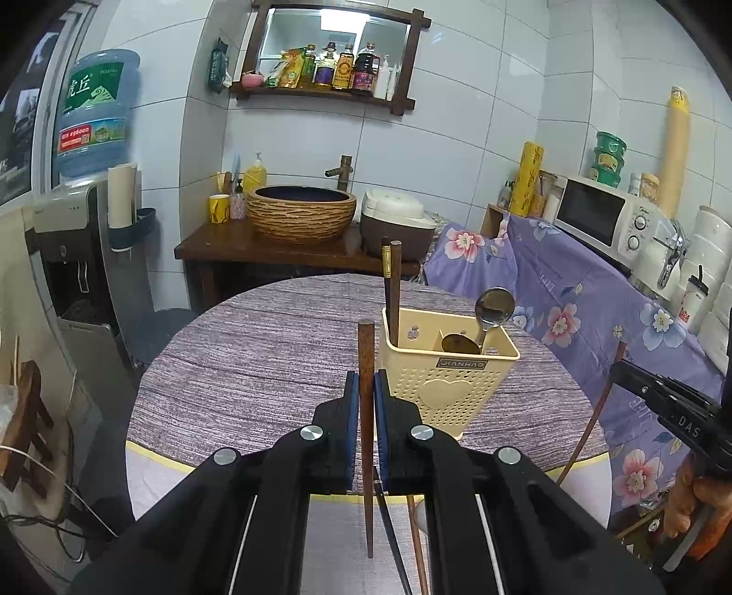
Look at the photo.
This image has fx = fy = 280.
### Estimate the distance between the camera and the spot at pixel [180, 498]. Answer in mm. Answer in JSON.
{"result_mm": 43}

### What's the camera depth reading for the cream utensil holder seen at [451, 385] (mm)? Answer in JSON.
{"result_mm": 268}

### Please tell me the depth of the spot at pixel [246, 91] as seen from the camera. Answer in mm. Answer in JSON.
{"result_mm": 803}

### Can you measure the cream utensil holder seen at [451, 385] to the spot at pixel [406, 538] (mm)? Answer in JSON.
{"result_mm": 173}

### Does the spot at pixel [318, 353] appear closer to the camera than the spot at pixel [186, 151] in this picture? Answer in JSON.
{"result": true}

### Hey, which is nearer the camera, the spot at pixel [595, 235] or the spot at pixel [247, 146]? Answer in JSON.
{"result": "spot at pixel [595, 235]"}

### distance camera the spot at pixel [406, 538]
Answer in mm. Answer in JSON.
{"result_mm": 214}

